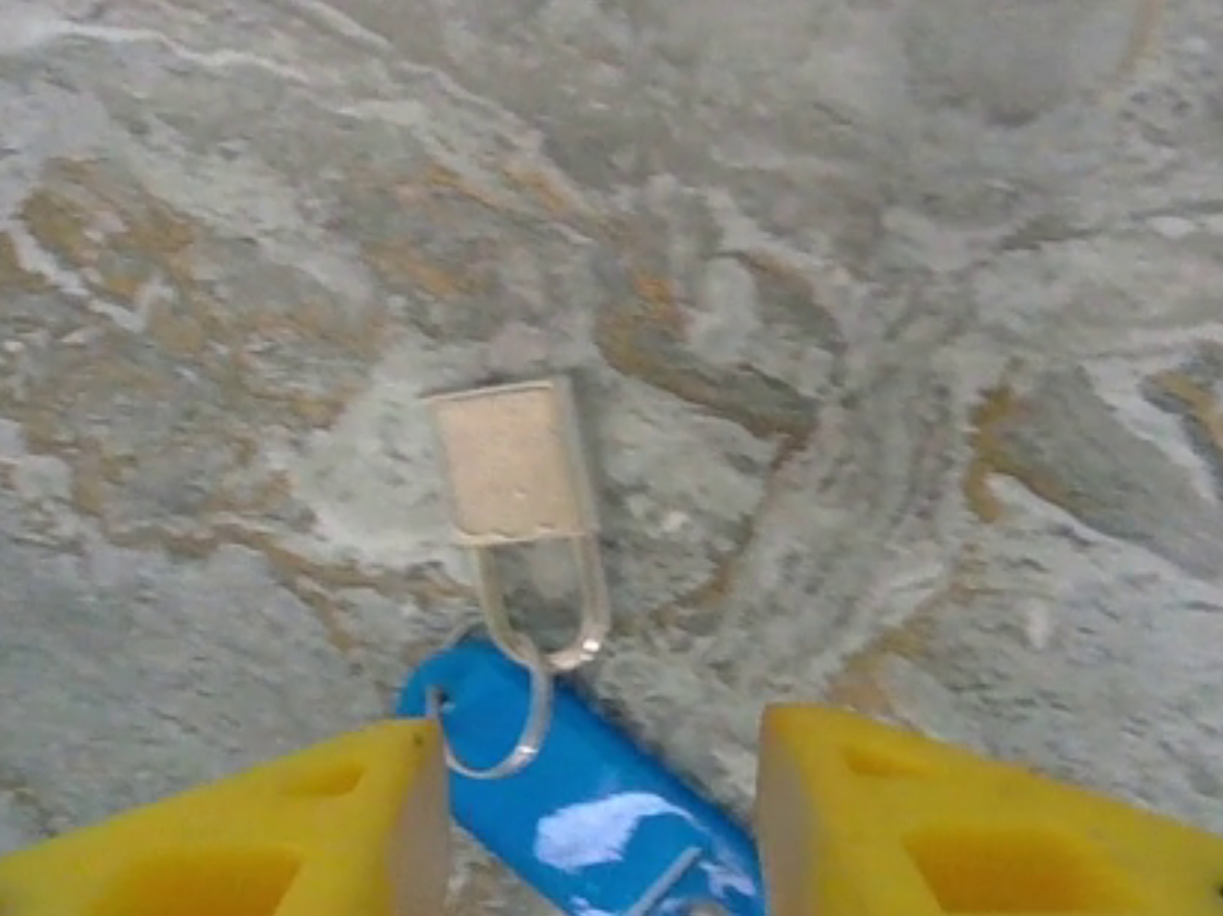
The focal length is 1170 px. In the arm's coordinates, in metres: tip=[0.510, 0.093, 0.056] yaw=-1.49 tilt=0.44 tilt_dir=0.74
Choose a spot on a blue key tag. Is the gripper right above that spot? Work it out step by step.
Blue key tag: pixel (593, 819)
Spot straight below the gripper: (691, 621)
Gap right in the image ≈ -0.010 m
Gap up in the image ≈ -0.022 m
Image right, in the arm's axes = (cos(yaw), sin(yaw)) = (cos(-1.49), sin(-1.49)) = (0.081, -0.997)
Image up, in the arm's axes = (-sin(yaw), cos(yaw)) = (0.997, 0.081)
Move = gap right × image right + gap up × image up = -0.010 × (0.081, -0.997) + (-0.022) × (0.997, 0.081) = (-0.023, 0.008) m
Goal = tip + move = (0.510, 0.093) + (-0.023, 0.008) = (0.487, 0.101) m
Distance to move = √((-0.023)² + 0.008²) = 0.024 m
Lined up (within 0.02 m)? 0.024 ≥ 0.02, so no
